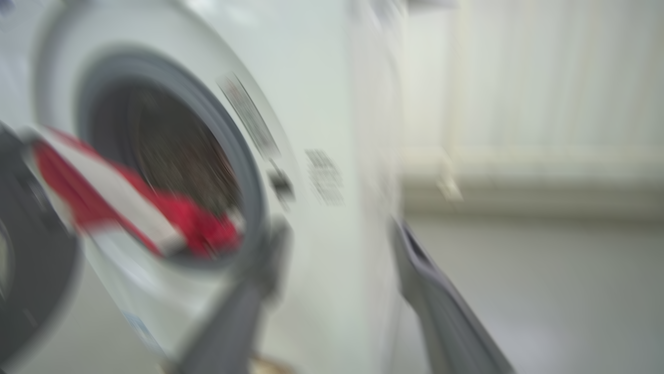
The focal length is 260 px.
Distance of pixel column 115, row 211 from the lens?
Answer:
The estimated depth of pixel column 115, row 211 from the camera is 269 millimetres.
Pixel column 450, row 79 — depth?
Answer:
Pixel column 450, row 79 sits 966 millimetres from the camera.
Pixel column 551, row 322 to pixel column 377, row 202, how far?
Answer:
Pixel column 551, row 322 and pixel column 377, row 202 are 599 millimetres apart.
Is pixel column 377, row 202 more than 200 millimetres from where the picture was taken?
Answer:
yes
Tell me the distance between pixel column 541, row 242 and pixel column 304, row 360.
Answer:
Pixel column 541, row 242 and pixel column 304, row 360 sit about 897 millimetres from each other.
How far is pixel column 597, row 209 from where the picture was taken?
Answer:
Measured from the camera, pixel column 597, row 209 is 878 millimetres away.
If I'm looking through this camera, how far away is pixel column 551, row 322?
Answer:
Pixel column 551, row 322 sits 591 millimetres from the camera.
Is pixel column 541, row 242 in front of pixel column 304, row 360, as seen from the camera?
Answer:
no
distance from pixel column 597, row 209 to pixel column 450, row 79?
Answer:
A string stretched from pixel column 597, row 209 to pixel column 450, row 79 would measure 713 millimetres.
